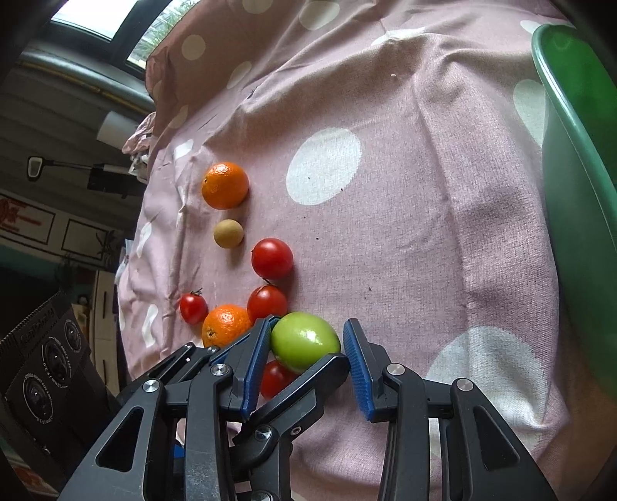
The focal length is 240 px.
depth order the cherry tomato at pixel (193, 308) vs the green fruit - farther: The cherry tomato.
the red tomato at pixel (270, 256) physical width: 2.8 centimetres.
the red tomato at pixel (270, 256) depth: 15.1 centimetres.
